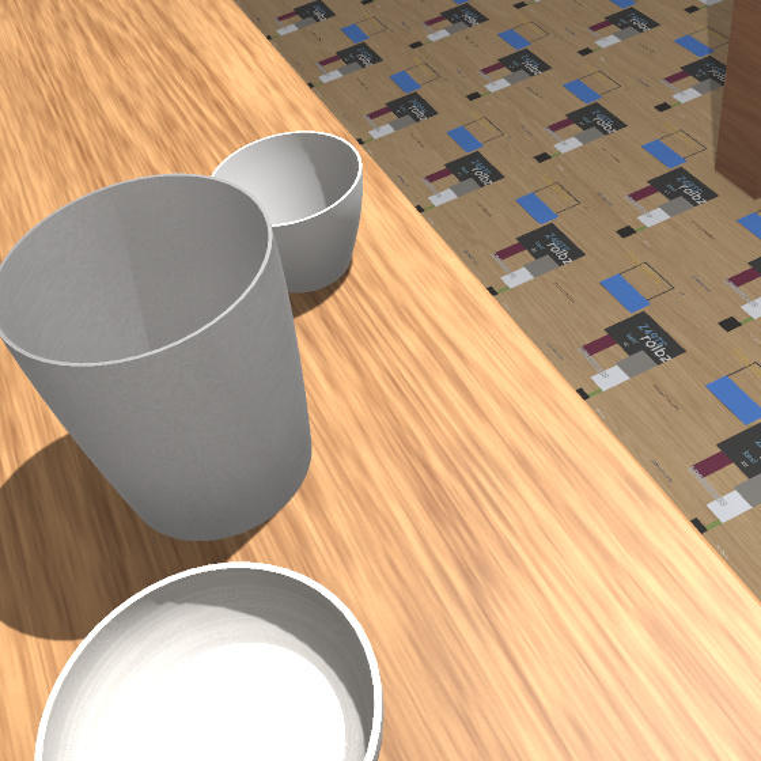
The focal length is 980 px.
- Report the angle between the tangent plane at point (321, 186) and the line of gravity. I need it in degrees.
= 17
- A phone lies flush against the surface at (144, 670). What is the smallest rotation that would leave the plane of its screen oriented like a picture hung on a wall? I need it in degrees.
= 45
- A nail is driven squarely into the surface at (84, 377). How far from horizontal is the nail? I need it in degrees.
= 1
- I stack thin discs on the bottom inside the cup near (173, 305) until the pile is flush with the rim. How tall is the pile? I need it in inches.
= 3.4
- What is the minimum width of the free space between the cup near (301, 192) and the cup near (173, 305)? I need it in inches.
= 1.4
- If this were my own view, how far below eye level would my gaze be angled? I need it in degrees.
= 46
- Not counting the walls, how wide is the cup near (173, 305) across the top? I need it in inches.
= 3.0
